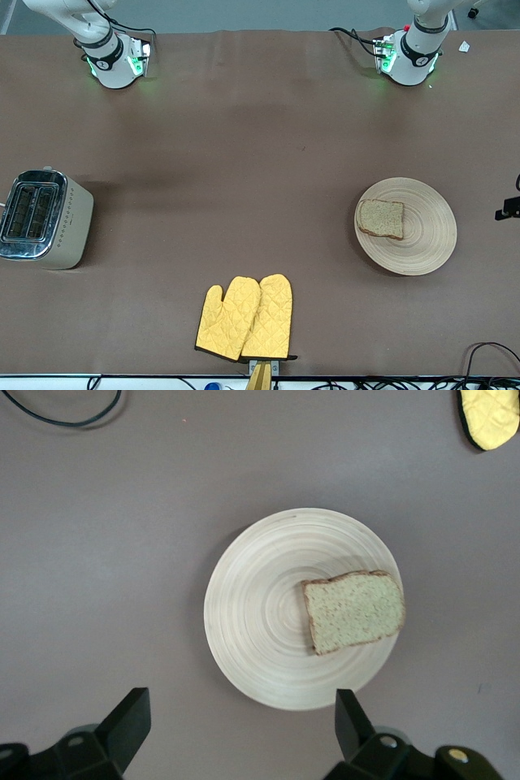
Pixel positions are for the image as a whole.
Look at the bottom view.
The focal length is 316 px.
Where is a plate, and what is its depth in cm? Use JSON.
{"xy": [252, 609], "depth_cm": 46.8}
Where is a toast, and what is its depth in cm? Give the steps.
Location: (354, 611)
Opposite edges: (309, 619), (403, 600)
Size in pixels = sqrt((403 - 309)**2 + (619 - 600)**2) = 96 px
Real size ~ 14.3 cm
Distance = focal length * real size / size in pixels = 316 * 14.3 / 96 = 47.1 cm
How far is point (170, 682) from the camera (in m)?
0.482
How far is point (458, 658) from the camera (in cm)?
57.1
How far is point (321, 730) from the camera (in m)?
0.545
